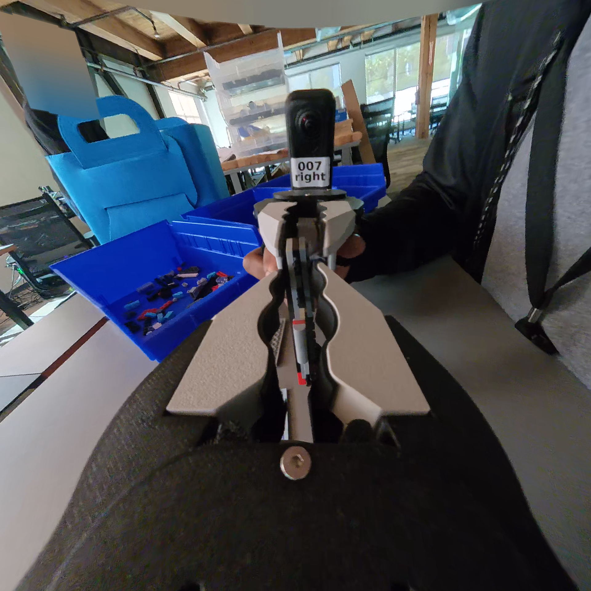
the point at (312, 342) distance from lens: 145 mm
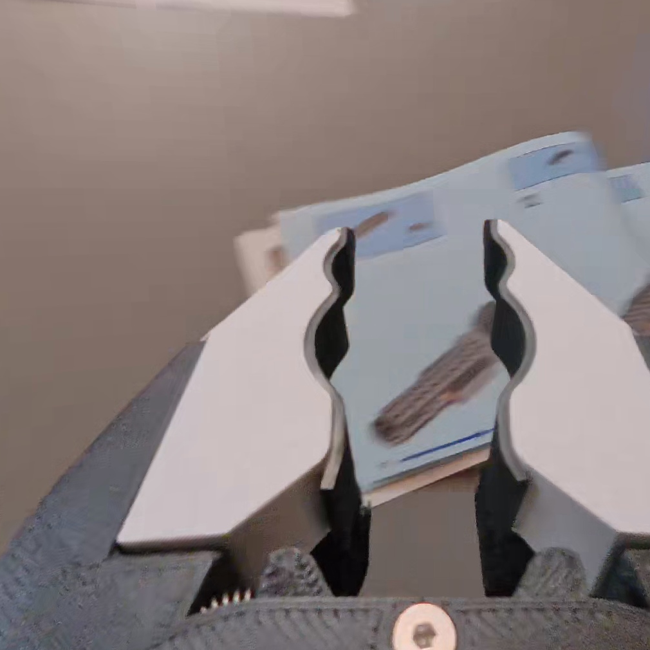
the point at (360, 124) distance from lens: 269 mm
